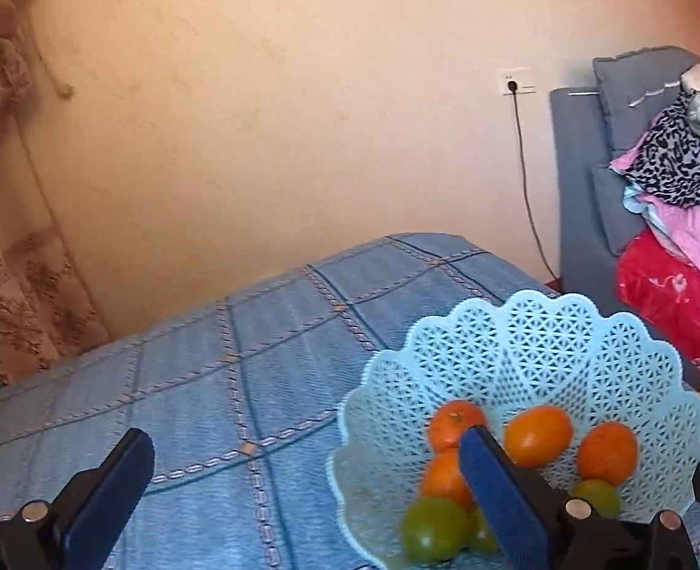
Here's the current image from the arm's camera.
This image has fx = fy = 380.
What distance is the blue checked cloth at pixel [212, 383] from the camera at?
I'd estimate 34.1 cm.
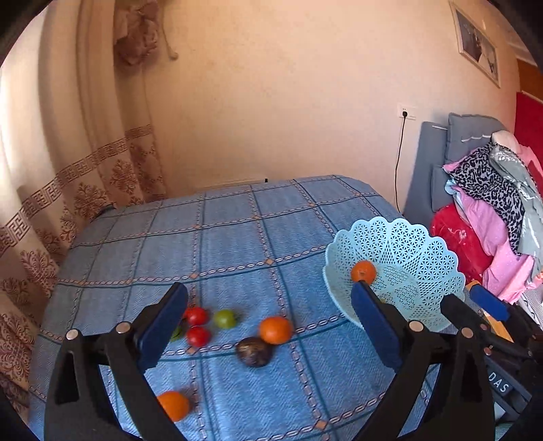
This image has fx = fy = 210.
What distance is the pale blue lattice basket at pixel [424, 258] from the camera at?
I'd estimate 27.1 cm.
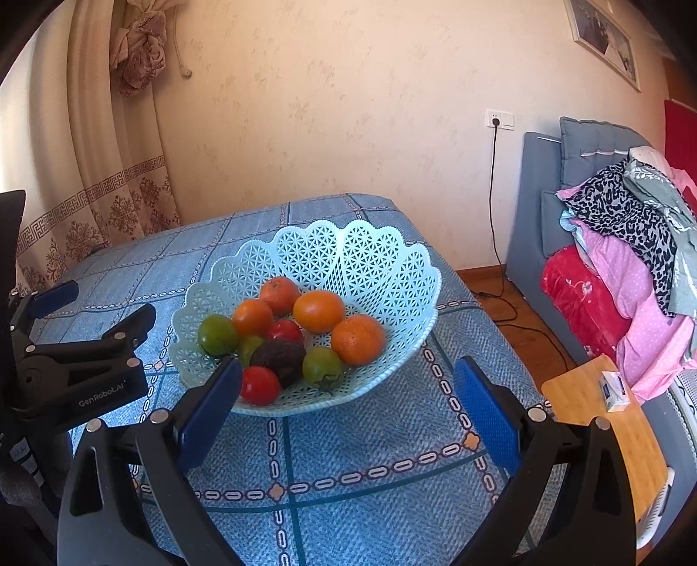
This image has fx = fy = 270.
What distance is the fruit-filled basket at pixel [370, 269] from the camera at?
I'd estimate 26.1 cm.
